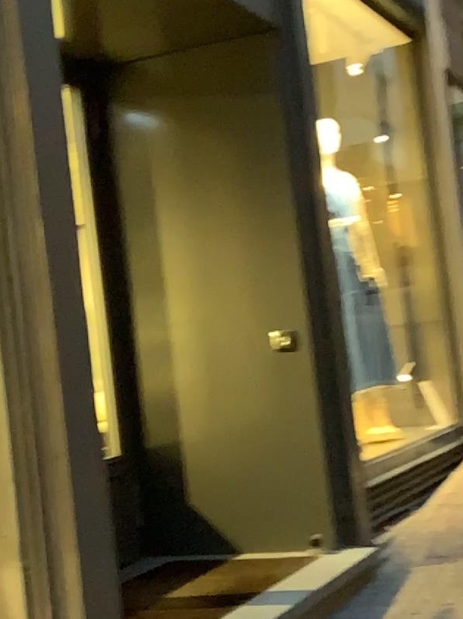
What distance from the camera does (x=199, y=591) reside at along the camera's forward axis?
14.3 feet

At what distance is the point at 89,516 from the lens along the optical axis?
3162 millimetres

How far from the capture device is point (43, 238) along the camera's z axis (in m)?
3.10

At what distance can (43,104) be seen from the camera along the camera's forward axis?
124 inches
